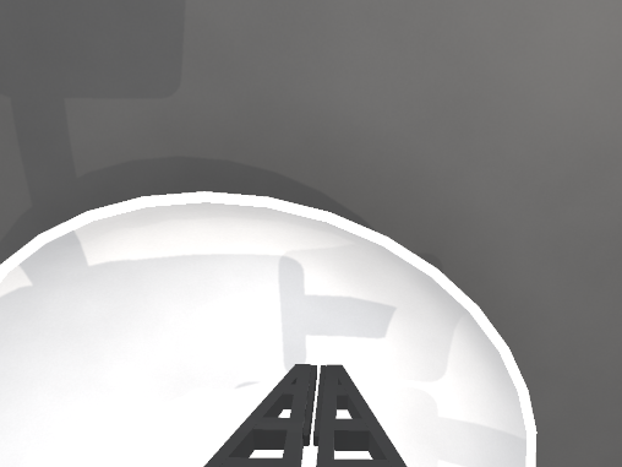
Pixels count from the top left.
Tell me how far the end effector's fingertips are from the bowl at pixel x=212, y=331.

6.9 centimeters

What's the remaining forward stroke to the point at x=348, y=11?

5.0 centimeters

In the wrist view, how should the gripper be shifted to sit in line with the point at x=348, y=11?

right 0.8 centimeters, up 9.4 centimeters

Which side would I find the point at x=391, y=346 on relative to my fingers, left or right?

right

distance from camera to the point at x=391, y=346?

18.6 centimeters

